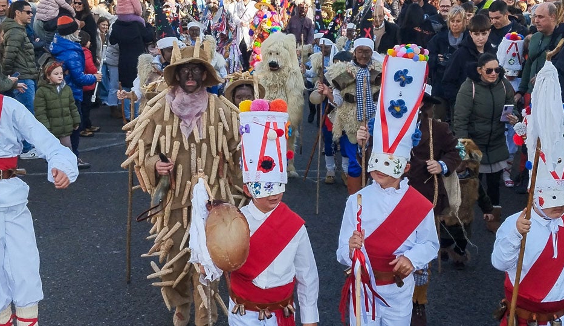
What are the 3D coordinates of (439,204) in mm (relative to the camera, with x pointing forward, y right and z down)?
(6047, 1221, 327)

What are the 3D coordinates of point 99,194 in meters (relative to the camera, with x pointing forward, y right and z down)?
(9.08, -2.16, 0.38)

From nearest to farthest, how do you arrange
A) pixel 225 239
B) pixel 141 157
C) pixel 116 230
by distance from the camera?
pixel 225 239 < pixel 141 157 < pixel 116 230

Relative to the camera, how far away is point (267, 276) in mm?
3836

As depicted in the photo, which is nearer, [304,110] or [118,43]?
[118,43]

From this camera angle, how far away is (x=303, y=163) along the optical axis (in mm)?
10720

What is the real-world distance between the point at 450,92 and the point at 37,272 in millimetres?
5621

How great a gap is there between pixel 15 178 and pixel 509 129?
606 centimetres

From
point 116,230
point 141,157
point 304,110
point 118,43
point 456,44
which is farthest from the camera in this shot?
point 304,110

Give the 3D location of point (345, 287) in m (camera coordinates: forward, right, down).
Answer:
(4.28, 0.35, 0.69)

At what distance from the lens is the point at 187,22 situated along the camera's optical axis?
18.9m

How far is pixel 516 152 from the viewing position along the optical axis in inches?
365

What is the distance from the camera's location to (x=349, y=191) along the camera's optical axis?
7902mm

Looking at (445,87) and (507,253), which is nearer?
(507,253)

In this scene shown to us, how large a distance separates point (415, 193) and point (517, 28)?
6.86 meters

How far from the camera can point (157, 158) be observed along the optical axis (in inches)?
203

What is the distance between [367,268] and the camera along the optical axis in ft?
13.3

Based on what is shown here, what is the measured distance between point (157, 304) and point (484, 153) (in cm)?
351

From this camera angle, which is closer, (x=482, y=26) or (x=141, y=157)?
(x=141, y=157)

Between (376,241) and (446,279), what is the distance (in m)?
2.65

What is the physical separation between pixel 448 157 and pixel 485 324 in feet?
4.13

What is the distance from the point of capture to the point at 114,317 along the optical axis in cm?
579

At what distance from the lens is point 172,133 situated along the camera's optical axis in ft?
17.0
